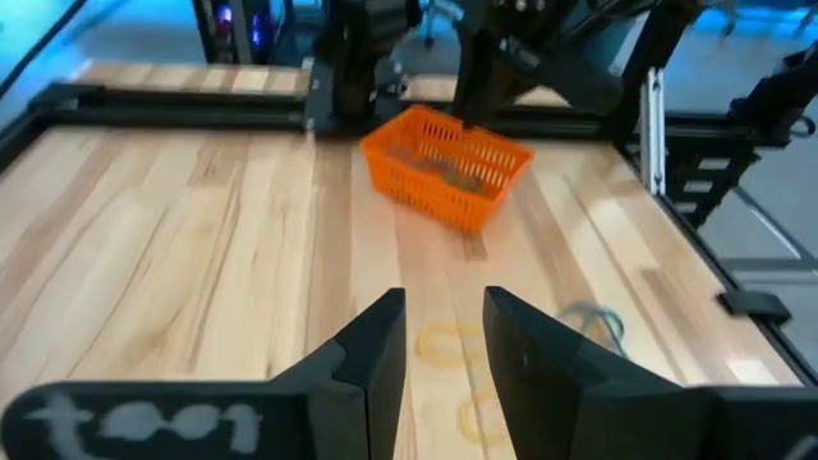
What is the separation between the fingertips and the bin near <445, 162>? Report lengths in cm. 40.4
